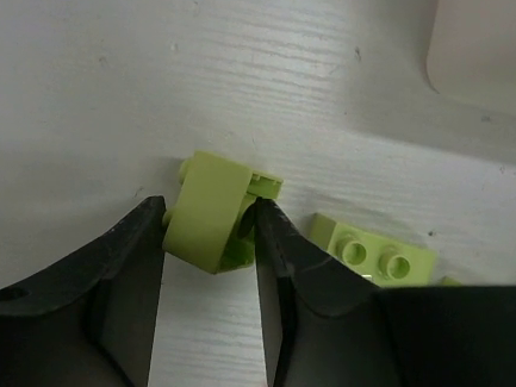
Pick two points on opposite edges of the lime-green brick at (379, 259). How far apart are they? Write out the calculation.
True span ~ 4.2 cm
Edge pixels: (309, 236), (429, 276)
Span in the image = sqrt((429 - 309)**2 + (276 - 236)**2) = 126 px
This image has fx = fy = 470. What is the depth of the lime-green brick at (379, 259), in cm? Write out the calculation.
Depth = focal length * true span / span in the image = 470 * 4.2 / 126 = 15.7 cm
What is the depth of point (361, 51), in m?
0.168
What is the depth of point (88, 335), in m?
0.072
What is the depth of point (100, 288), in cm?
7.9
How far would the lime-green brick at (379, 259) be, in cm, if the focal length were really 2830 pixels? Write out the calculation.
Depth = focal length * true span / span in the image = 2830 * 4.2 / 126 = 94.3 cm
